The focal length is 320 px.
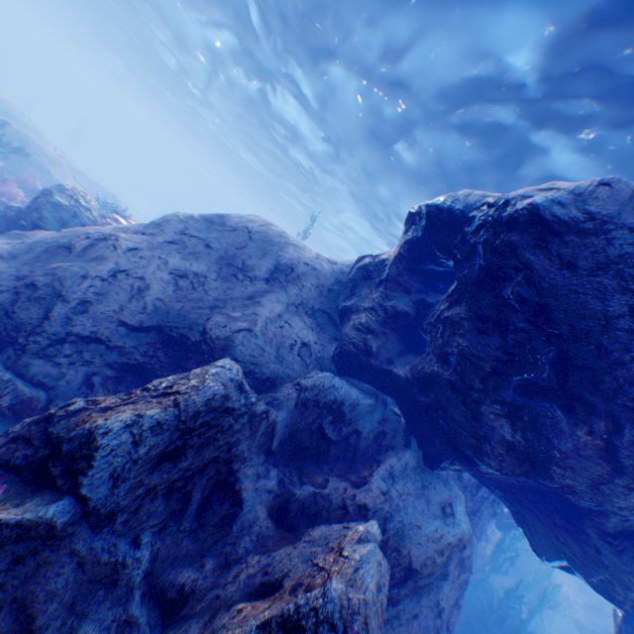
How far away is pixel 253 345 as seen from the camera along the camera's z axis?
467 centimetres

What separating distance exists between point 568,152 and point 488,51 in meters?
3.20

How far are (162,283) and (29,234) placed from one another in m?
3.23

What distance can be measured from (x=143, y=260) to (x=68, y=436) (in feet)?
10.7

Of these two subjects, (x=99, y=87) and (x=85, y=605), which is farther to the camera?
(x=99, y=87)

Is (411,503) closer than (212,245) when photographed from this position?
Yes

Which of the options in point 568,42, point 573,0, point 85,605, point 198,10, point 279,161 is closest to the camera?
point 85,605

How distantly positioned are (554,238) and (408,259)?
208 centimetres

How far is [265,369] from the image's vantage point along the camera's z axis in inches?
186

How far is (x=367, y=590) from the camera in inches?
99.9

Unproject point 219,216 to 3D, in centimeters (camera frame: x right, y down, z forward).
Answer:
(-202, -208, 656)

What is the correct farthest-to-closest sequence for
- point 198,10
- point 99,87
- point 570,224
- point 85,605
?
point 99,87
point 198,10
point 570,224
point 85,605

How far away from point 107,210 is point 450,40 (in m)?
15.5

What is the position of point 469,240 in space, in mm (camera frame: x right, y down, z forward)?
(1888, -953, 3936)

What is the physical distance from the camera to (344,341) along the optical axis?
5324 mm

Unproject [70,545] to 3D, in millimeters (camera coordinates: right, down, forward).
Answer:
(-1890, 1753, 2434)

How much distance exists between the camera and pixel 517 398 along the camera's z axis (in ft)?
12.9

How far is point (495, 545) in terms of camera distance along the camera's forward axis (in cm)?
1147

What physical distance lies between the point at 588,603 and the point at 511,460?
15.0 m

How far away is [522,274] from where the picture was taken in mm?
3484

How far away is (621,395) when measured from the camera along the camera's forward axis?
11.2ft

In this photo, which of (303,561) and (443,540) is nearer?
(303,561)

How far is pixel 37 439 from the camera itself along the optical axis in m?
2.82
